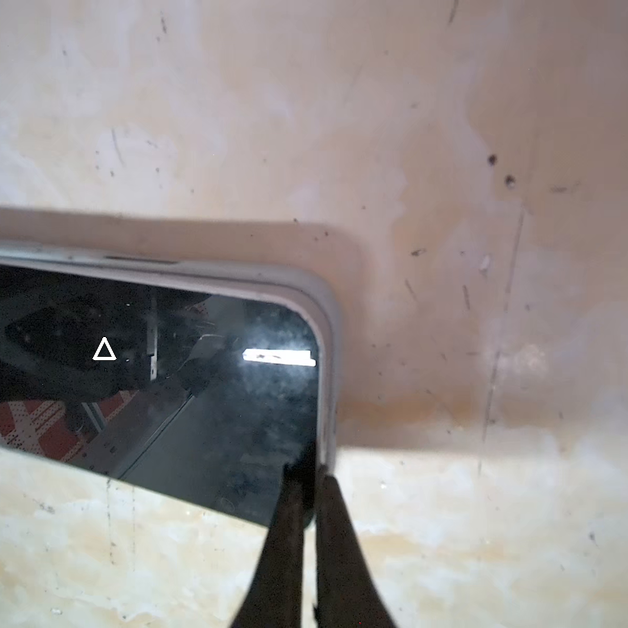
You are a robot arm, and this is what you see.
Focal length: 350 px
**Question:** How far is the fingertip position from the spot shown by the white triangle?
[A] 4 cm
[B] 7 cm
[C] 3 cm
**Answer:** [B]

